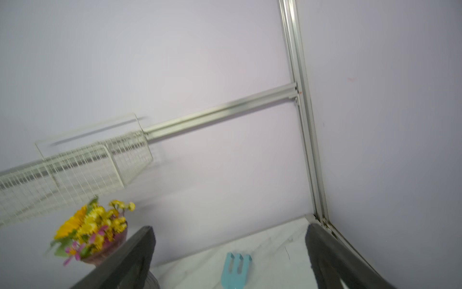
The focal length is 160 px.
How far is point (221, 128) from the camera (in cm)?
47.5
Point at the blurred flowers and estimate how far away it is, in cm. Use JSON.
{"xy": [92, 230], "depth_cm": 31.7}
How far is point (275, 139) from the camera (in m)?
0.498
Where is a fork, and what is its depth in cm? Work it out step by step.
Pixel: (236, 272)
Edge pixels: (223, 268), (248, 274)
Apparent size = √((248 − 223)² + (274 − 268)²) = 26 px
Physical size ≈ 6.4 cm
Distance from the camera = focal length × physical size ÷ apparent size = 160 × 6.4 ÷ 26 = 39.4 cm
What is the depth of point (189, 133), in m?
0.466
